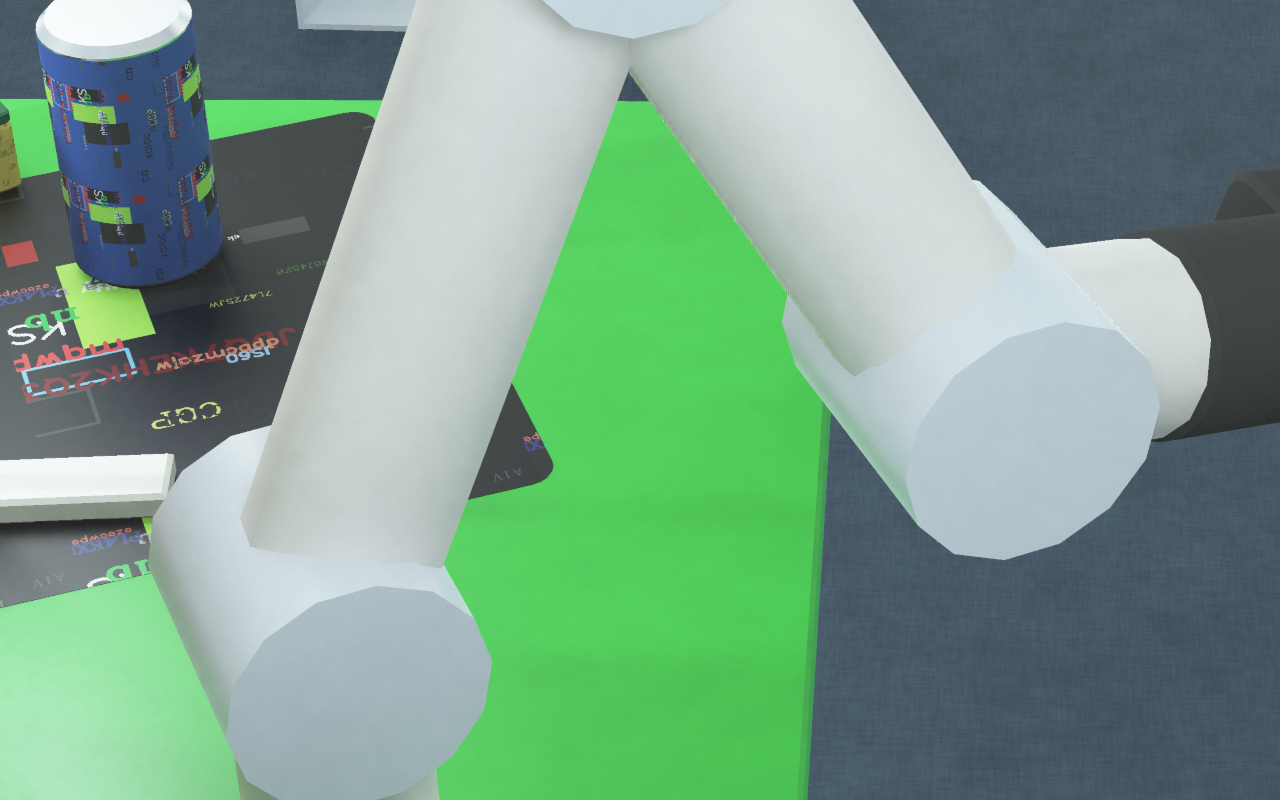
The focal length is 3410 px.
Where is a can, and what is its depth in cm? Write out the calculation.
Position in the image: (131, 138)
Opposite edges: (56, 150), (207, 129)
Span in pixels = sqrt((207 - 56)**2 + (150 - 129)**2) = 152 px
Physical span ~ 6.5 cm
Depth = focal length * physical span / span in pixels = 3410 * 6.5 / 152 = 145.8 cm
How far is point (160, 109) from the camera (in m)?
1.441
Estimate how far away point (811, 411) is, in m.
1.397
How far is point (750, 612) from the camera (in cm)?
129.4
